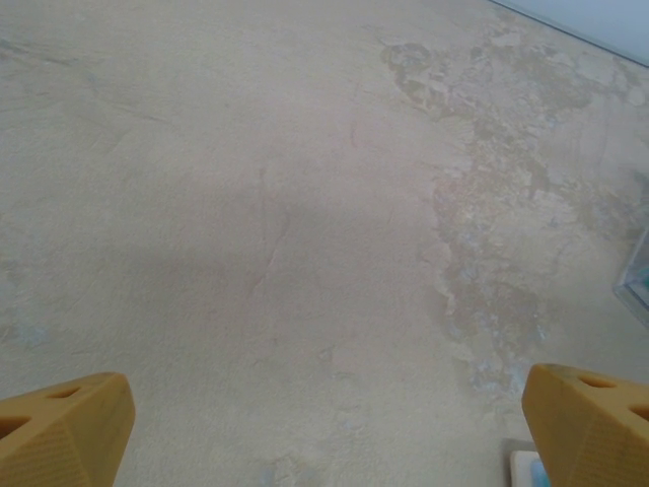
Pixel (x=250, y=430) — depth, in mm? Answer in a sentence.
Pixel (x=250, y=430) has a depth from the camera of 182 millimeters.

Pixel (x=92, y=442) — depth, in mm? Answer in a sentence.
Pixel (x=92, y=442) has a depth from the camera of 81 millimeters.

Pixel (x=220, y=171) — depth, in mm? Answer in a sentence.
Pixel (x=220, y=171) has a depth from the camera of 233 millimeters.

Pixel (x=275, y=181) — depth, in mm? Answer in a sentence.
Pixel (x=275, y=181) has a depth from the camera of 243 millimeters.

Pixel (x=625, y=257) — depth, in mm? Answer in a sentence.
Pixel (x=625, y=257) has a depth from the camera of 324 millimeters.

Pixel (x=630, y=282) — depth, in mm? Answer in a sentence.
Pixel (x=630, y=282) has a depth from the camera of 302 millimeters.

